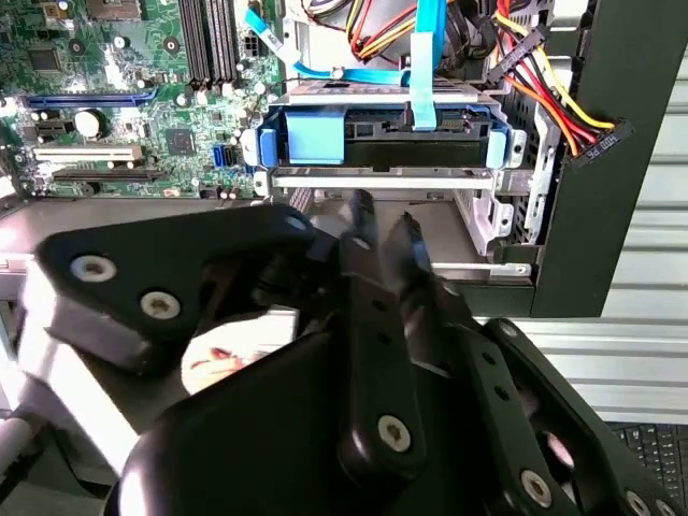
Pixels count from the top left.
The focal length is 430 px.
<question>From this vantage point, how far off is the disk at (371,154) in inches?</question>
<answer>The distance from the camera to the disk at (371,154) is 8.1 inches.</answer>
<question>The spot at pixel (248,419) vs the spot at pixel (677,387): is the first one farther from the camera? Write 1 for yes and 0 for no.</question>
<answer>0</answer>
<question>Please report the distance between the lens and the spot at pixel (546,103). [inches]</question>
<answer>Measured from the camera, the spot at pixel (546,103) is 6.5 inches away.</answer>
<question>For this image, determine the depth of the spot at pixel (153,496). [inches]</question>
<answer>The depth of the spot at pixel (153,496) is 2.0 inches.</answer>
